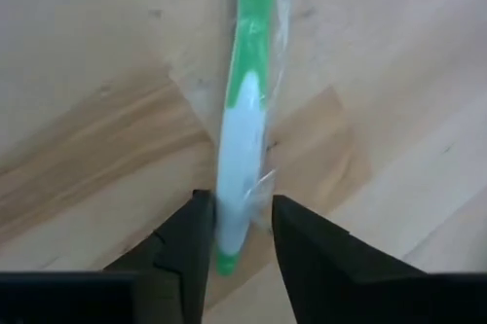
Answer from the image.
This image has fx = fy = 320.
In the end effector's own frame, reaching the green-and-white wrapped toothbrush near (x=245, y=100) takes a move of 0.0 cm right, 3.6 cm up and 0.4 cm forward.
